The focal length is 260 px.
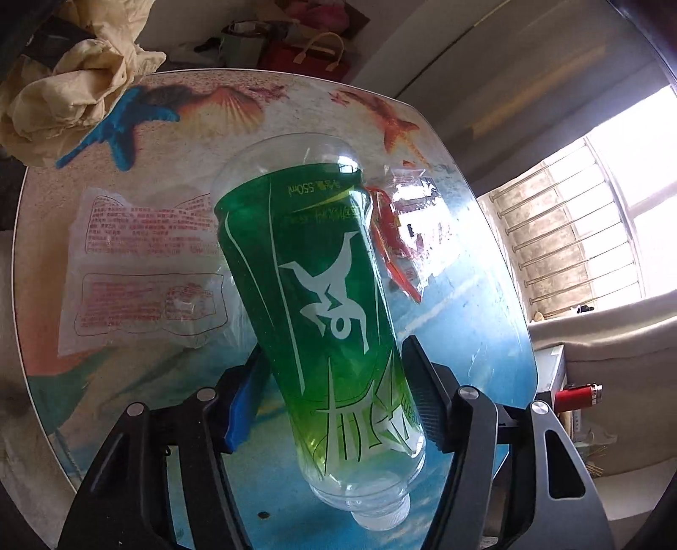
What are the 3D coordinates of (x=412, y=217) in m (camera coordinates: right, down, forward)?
(0.084, -0.069, 0.274)

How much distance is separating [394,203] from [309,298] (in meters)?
0.206

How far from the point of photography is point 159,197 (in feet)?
0.478

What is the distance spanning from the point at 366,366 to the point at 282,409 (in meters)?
0.084

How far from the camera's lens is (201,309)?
5.65 inches

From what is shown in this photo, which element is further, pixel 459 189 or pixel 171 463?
pixel 459 189

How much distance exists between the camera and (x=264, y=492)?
0.403ft

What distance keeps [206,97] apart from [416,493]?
0.427m

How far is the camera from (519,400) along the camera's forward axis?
1.004ft

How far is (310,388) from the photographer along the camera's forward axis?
95 millimetres

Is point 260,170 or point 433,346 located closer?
point 260,170

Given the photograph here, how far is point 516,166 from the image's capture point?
68.7 cm

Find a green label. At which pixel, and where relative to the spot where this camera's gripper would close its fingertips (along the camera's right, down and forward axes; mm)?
[321, 296], offset (-6, -31, -37)

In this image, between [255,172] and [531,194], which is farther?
[531,194]

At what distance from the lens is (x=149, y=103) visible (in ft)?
0.504

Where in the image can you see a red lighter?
(578, 397)

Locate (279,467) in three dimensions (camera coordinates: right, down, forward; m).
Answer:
(-0.037, 0.121, 0.134)

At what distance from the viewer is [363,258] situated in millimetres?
99

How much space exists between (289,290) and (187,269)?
9.4 cm

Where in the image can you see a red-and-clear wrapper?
(402, 237)
